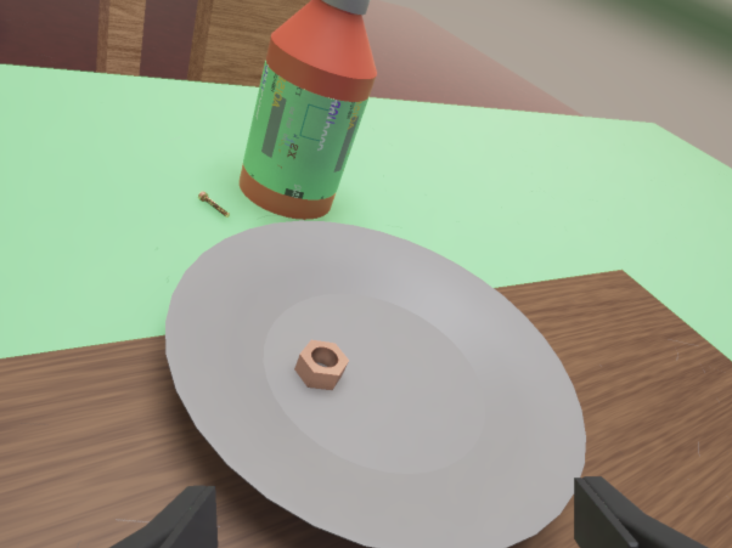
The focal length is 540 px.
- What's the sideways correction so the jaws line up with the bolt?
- 10.5 centimeters left
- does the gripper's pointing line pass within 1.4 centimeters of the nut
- no
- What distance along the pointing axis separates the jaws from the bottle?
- 17.2 centimeters
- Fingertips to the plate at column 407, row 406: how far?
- 10.7 centimeters
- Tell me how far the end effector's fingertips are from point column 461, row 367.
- 14.7 centimeters
